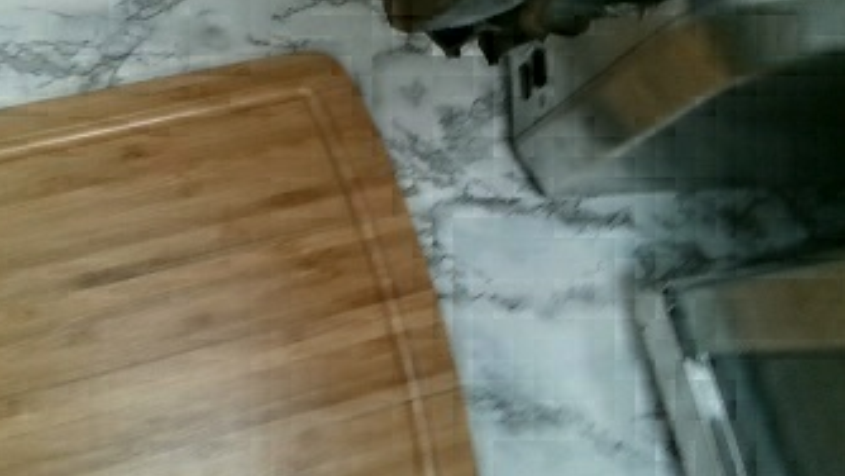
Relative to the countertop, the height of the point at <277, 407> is 0.7 inches.
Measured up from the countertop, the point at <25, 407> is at 0.8 inches.
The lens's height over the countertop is 14.4 inches.
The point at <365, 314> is 0.7 inches above the countertop.
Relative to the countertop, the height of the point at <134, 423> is 0.8 inches.
